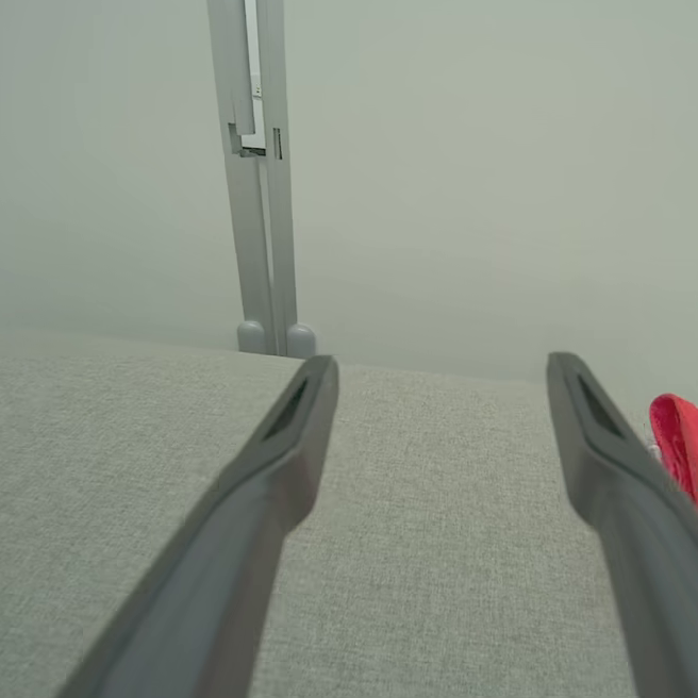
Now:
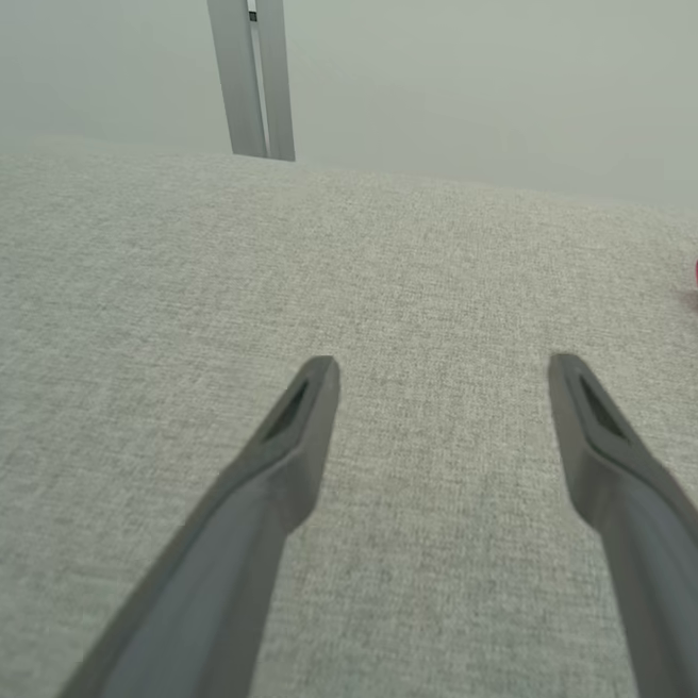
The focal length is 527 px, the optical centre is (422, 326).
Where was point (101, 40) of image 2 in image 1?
[138, 232]
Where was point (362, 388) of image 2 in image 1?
[365, 592]
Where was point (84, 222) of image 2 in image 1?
[162, 452]
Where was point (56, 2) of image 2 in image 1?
[103, 203]
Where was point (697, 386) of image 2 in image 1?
[588, 578]
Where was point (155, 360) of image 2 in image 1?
hidden
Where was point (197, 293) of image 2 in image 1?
hidden
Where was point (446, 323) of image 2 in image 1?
[420, 533]
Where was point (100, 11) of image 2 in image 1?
[139, 210]
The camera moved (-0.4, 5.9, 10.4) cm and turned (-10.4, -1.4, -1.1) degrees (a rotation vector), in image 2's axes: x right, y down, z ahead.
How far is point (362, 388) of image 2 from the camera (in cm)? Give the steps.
Match in image 1: (365, 592)
Lens distortion: small
With the camera's turn undone = (365, 592) rotated by (10.4, 1.4, 1.1) degrees = (378, 480)
Shift in y = 480 − 388 = 92 px
Pixels from centre = 480 − 326 = 154 px
Depth = (focal length × move down − pixels from centre × move ahead) / shift = (527 × 5.9 − 154 × 10.4) / 92 = (3109.3 − 1601.6) / 92 = 1507.7 / 92 = 16.4 cm
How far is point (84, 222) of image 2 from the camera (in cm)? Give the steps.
Match in image 1: (162, 452)
Lens distortion: small
With the camera's turn undone = (162, 452) rotated by (10.4, 1.4, 1.1) degrees = (183, 349)
Shift in y = 349 − 222 = 127 px
Pixels from centre = 349 − 326 = 23 px
Depth = (focal length × move down − pixels from centre × move ahead) / shift = (527 × 5.9 − 23 × 10.4) / 127 = (3109.3 − 239.2) / 127 = 2870.1 / 127 = 22.6 cm
